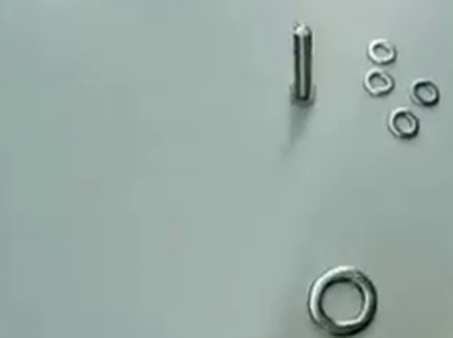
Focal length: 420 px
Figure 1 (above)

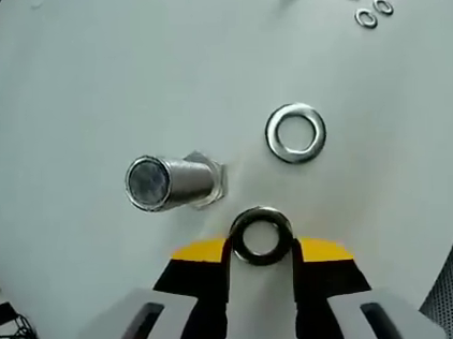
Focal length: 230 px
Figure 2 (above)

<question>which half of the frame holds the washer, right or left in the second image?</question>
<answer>Right.</answer>
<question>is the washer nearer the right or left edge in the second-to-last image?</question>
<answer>Right.</answer>
